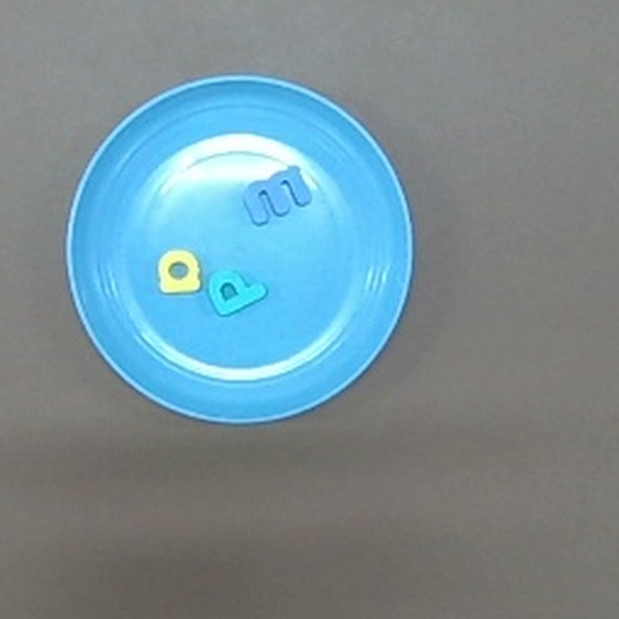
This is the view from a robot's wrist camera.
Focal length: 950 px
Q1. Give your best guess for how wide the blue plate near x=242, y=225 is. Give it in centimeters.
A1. The blue plate near x=242, y=225 measures 19.5 cm across.

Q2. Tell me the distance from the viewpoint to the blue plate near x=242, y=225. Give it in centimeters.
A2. The blue plate near x=242, y=225 has a depth from the camera of 55.5 cm.

